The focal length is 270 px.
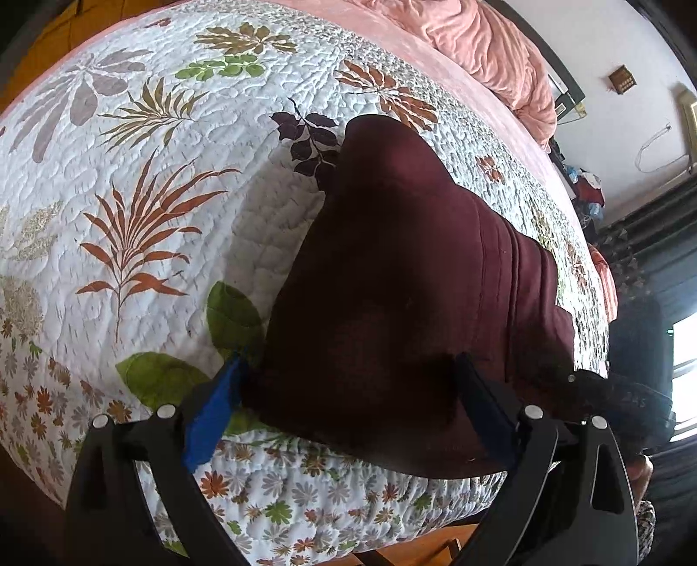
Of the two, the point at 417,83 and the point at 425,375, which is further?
the point at 417,83

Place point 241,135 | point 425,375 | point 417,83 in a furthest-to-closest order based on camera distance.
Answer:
1. point 417,83
2. point 241,135
3. point 425,375

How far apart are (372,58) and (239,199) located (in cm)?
39.3

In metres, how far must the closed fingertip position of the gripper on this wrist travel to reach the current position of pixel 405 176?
0.10

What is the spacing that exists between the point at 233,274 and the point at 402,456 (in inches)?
4.86

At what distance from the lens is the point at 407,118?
28.7 centimetres

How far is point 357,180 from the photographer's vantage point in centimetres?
13.3

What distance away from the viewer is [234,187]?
148 millimetres

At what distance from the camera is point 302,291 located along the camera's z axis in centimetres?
11.6

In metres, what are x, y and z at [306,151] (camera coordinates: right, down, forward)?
(-0.033, -0.103, 0.184)

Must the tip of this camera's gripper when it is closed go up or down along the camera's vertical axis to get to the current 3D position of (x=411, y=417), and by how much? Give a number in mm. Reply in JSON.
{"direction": "down", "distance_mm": 21}

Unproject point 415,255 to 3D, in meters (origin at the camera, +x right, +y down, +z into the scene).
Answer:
(0.029, -0.014, 0.118)

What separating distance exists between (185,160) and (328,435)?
0.18 metres

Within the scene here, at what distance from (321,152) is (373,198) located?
0.10 meters

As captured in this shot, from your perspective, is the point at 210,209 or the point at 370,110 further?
the point at 370,110

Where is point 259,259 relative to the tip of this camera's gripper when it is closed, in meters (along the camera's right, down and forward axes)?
(-0.050, -0.050, 0.013)

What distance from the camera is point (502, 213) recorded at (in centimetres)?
32.8

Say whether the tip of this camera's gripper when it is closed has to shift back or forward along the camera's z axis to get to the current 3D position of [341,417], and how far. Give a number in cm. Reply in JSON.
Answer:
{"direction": "back", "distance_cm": 3.1}

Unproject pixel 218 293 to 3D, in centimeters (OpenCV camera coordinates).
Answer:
(-6.8, 0.3, 12.6)

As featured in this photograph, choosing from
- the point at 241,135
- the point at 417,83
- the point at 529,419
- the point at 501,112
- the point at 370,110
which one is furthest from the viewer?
the point at 501,112

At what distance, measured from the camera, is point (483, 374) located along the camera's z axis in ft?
0.30

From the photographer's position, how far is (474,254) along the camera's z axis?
0.14 meters

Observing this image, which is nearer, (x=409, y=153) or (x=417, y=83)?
(x=409, y=153)

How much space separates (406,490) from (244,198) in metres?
0.21

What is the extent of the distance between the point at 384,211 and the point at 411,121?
0.804 feet

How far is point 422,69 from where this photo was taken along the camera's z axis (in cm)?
45.9

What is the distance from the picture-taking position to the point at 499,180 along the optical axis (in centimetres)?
36.9
